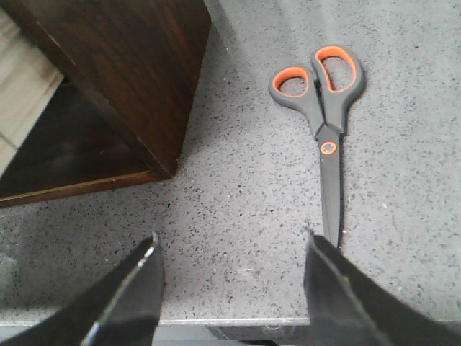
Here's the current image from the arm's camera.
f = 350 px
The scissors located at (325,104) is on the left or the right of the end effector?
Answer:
right
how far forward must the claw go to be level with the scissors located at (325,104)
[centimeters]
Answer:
13.9 cm
